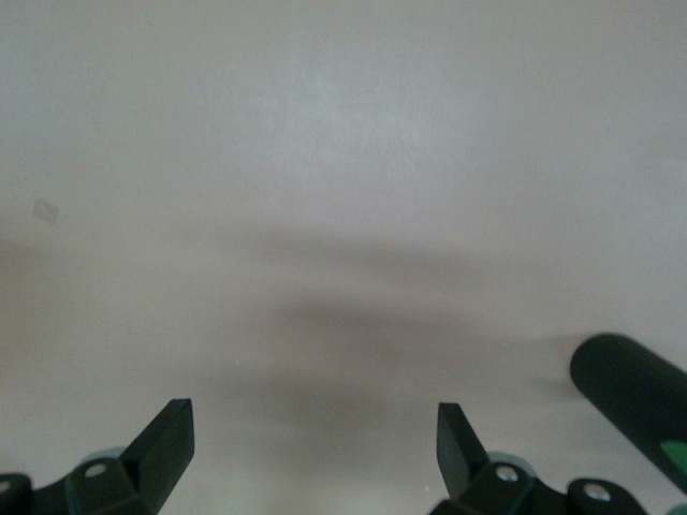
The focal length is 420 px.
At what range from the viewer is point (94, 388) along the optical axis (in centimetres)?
56.3

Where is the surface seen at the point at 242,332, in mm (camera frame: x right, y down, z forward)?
(-136, 95, 542)

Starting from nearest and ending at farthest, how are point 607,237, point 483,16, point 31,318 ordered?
1. point 483,16
2. point 607,237
3. point 31,318

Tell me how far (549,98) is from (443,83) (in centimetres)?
12.3

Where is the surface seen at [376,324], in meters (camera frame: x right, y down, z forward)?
(0.039, 0.084, 0.536)

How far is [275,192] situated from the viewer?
0.504m

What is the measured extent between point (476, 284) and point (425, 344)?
0.332 feet

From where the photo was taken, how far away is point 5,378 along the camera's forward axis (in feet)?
1.845

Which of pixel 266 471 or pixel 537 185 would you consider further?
pixel 266 471

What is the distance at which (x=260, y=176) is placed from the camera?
0.500 m

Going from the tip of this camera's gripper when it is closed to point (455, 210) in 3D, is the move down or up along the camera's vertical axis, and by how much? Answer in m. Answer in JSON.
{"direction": "up", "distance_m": 0.119}

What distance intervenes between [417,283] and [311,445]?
27.1 cm

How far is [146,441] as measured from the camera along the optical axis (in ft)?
0.390

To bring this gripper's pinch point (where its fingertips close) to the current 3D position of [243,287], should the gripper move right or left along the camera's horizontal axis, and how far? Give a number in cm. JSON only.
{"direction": "left", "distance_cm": 12.0}

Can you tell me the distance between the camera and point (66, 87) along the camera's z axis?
1.587 ft

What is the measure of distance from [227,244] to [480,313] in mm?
332

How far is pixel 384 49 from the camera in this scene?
46.8 centimetres

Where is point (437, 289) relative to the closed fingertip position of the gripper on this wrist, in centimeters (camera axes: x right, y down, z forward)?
(12.6, -2.2, 36.1)

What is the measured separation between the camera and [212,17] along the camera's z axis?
18.31 inches

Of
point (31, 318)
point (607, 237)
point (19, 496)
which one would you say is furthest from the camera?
point (31, 318)

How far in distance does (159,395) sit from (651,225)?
67.0 cm

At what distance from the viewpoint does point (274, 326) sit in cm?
54.0

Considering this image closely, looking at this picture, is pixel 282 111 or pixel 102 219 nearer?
pixel 282 111

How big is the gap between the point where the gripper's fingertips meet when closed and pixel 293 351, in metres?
0.391

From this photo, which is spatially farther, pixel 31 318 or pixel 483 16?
pixel 31 318

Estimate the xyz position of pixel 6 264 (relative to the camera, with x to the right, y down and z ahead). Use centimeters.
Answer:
(-43.7, 0.7, 53.0)

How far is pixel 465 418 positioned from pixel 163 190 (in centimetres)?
47.5
